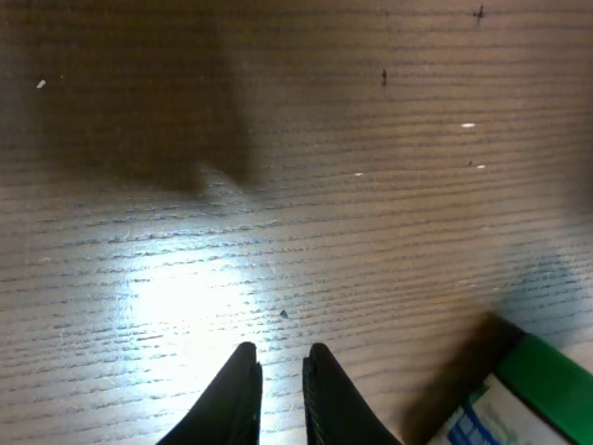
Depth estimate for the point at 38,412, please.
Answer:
13.0 centimeters
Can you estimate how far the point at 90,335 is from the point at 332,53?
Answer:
11.7 centimeters
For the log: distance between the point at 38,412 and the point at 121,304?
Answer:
4.8 centimeters
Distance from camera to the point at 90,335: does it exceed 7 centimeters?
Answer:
Yes
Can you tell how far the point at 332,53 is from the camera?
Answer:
12.1 centimeters
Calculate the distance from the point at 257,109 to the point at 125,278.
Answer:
6.7 centimeters
